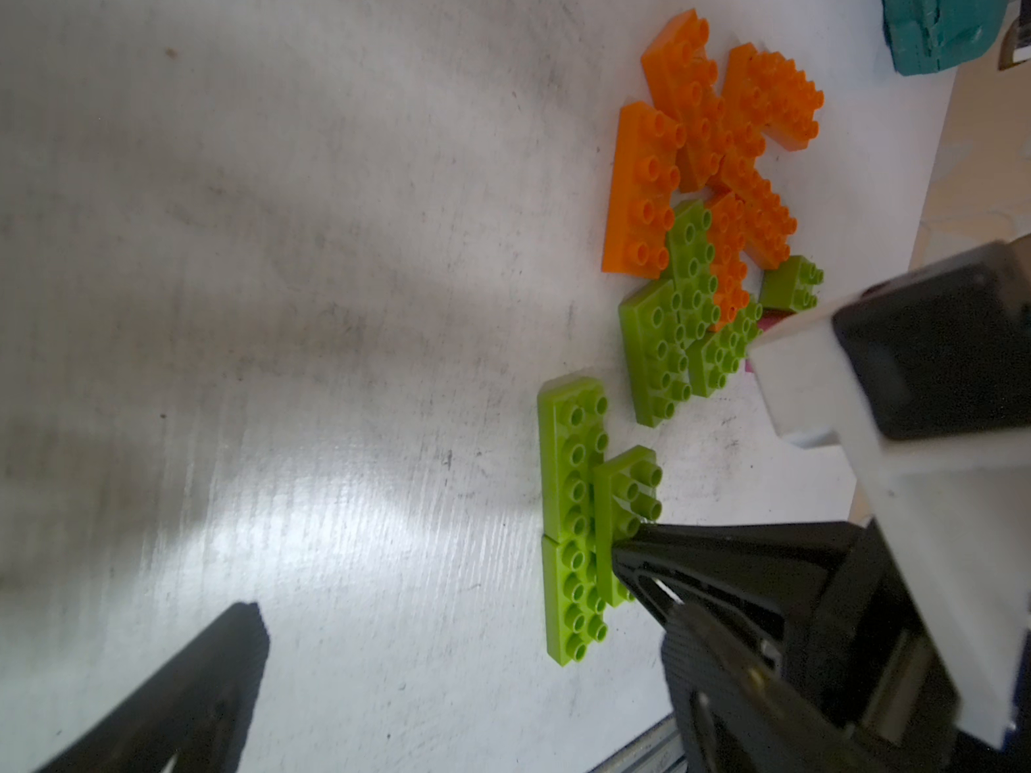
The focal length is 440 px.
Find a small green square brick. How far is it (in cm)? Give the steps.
Position in the image: (790, 283)
Edges: (763, 279), (816, 286)
Apparent span = √((816 - 763)² + (286 - 279)²) = 53 px
True span ≈ 3.6 cm
Depth = focal length × true span / apparent span = 440 × 3.6 / 53 = 29.9 cm
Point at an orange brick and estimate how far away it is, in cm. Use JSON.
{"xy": [649, 133], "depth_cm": 17.9}
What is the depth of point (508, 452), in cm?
17.8
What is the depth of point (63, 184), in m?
0.090
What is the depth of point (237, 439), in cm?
11.7
